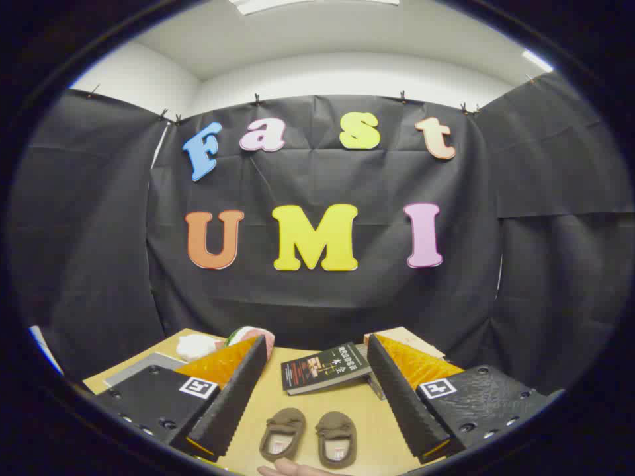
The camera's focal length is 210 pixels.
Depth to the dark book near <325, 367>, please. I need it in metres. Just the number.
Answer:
0.519
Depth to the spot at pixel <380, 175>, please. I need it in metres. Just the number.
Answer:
0.888
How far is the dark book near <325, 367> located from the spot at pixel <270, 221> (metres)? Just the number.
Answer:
0.695
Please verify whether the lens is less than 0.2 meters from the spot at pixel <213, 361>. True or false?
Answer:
true
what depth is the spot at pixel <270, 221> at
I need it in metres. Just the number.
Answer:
0.919
